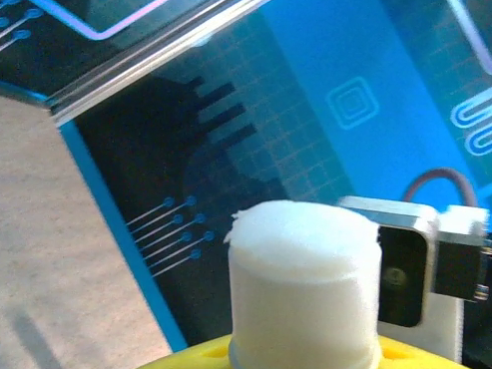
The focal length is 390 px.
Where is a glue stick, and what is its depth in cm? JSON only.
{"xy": [303, 258], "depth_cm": 5.1}
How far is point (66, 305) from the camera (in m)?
0.50
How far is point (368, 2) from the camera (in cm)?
67.3
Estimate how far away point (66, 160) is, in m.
0.65
